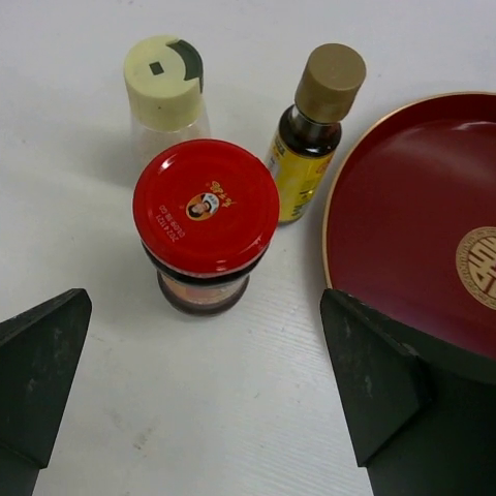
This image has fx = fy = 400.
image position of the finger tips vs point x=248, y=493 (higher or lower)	higher
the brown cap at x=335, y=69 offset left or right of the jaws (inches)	2.4 right
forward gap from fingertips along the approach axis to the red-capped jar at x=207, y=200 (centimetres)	5.0
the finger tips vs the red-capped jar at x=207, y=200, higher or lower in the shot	lower
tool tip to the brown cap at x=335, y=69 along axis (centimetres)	10.2
